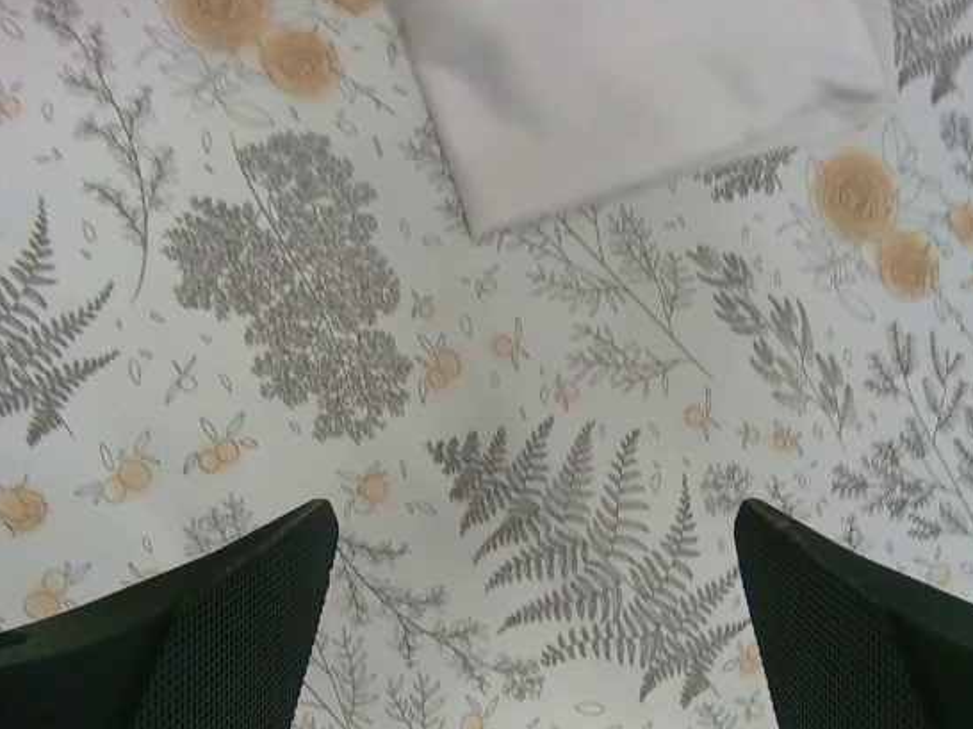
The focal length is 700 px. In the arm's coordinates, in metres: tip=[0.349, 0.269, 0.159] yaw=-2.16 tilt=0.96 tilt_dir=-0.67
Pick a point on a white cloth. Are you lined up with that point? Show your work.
White cloth: at (569, 97)
Going straight down, the gripper lands at: (498, 498)
Offset right in the picture ≈ 0.029 m
Offset up in the picture ≈ 0.173 m
Picture right, in the arm's axes = (cos(yaw), sin(yaw)) = (cos(-2.16), sin(-2.16)) = (-0.556, -0.831)
Picture up, in the arm's axes = (-sin(yaw), cos(yaw)) = (0.831, -0.556)
Move = offset right × picture right + offset up × picture up = 0.029 × (-0.556, -0.831) + 0.173 × (0.831, -0.556) = (0.128, -0.120) m
Goal = tip + move = (0.349, 0.269) + (0.128, -0.120) = (0.477, 0.149) m
Distance to move = √(0.128² + (-0.120)²) = 0.175 m
Lined up (within 0.02 m)? 0.175 ≥ 0.02, so no
